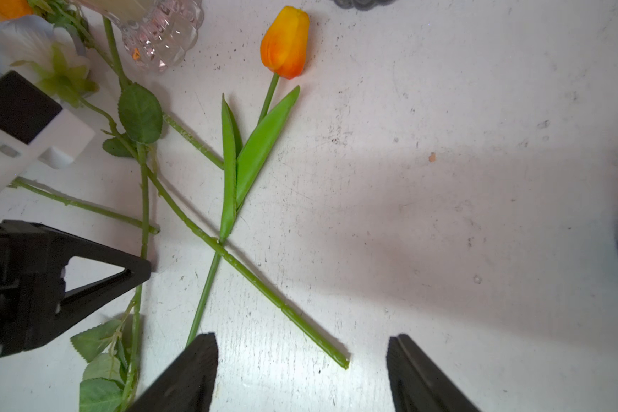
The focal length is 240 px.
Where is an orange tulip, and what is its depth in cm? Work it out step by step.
Position in the image: (284, 43)
Edges: (262, 39), (306, 44)
Size in pixels = sqrt((306 - 262)^2 + (44 - 39)^2) = 44 px
Actual size ≈ 3.3 cm
Distance from the camera = focal length * actual size / size in pixels = 240 * 3.3 / 44 = 18.0 cm
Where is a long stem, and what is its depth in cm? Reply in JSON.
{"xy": [68, 201], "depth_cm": 25.8}
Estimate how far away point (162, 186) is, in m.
0.226
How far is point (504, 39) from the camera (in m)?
0.159
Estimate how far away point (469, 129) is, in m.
0.159
